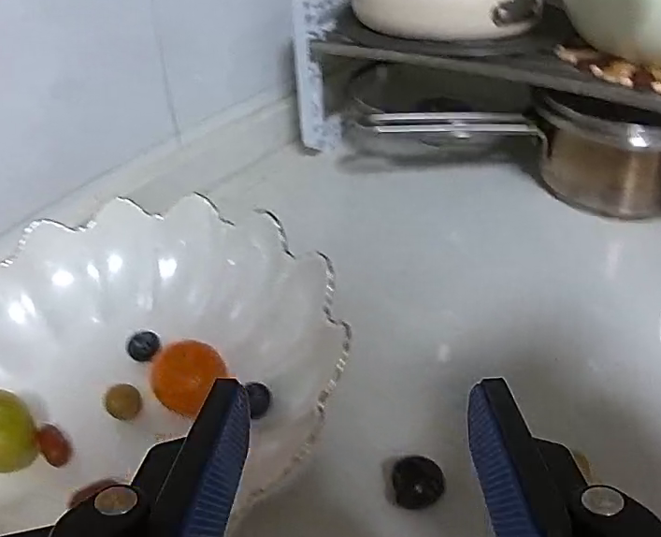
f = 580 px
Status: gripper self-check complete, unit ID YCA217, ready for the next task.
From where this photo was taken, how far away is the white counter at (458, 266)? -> 42.5 centimeters
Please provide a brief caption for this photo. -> Robotic gripper above a kitchen counter with fruit
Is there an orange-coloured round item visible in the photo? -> Yes, there is.
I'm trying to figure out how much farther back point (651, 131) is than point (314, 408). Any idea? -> 12.6 centimeters
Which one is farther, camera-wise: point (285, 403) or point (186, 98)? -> point (186, 98)
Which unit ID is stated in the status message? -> The stated unit ID is YCA217.
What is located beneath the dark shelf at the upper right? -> Metal cookware with a long handle
